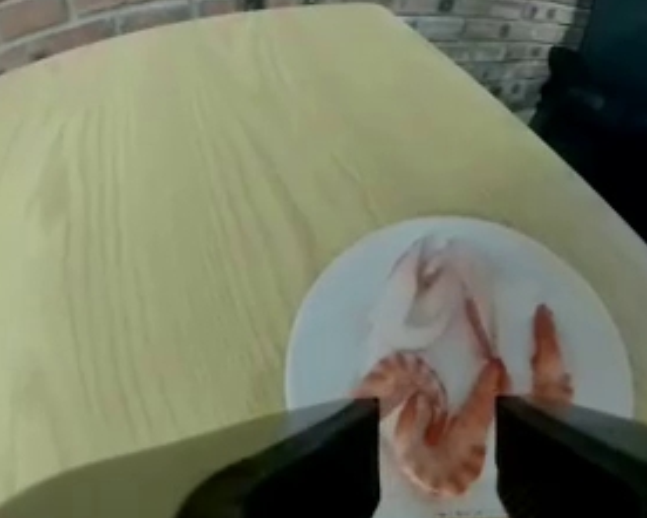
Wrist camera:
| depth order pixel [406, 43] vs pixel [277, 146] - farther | Pixel [406, 43] |
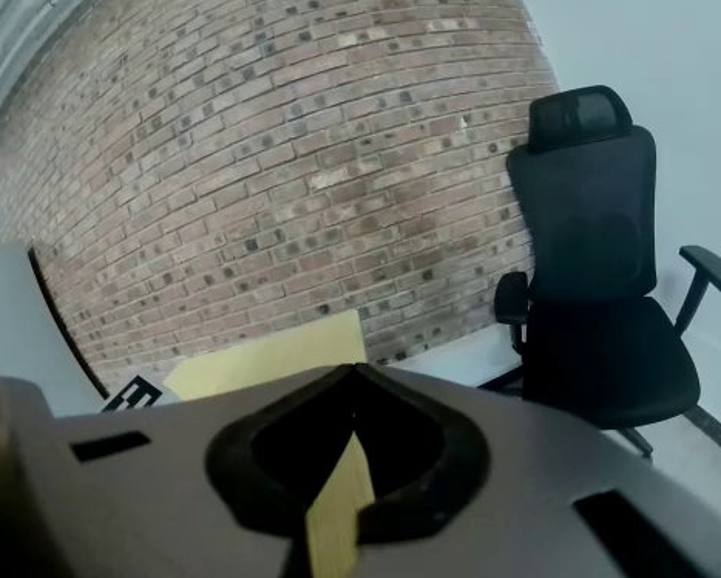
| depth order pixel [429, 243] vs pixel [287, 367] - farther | Pixel [429, 243] |
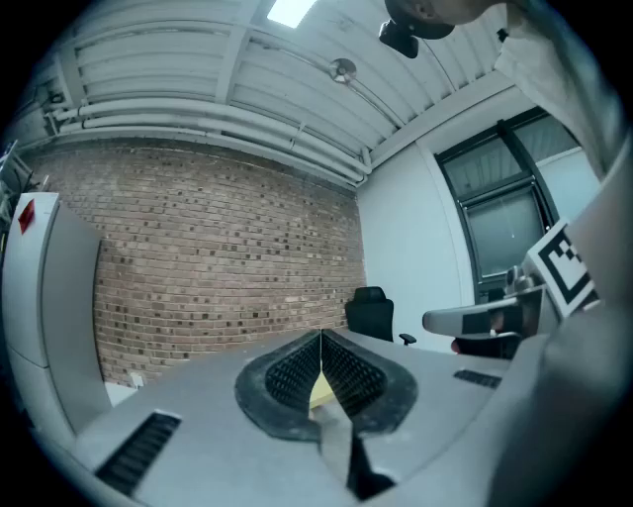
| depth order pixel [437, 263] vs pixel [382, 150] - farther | Pixel [382, 150] |
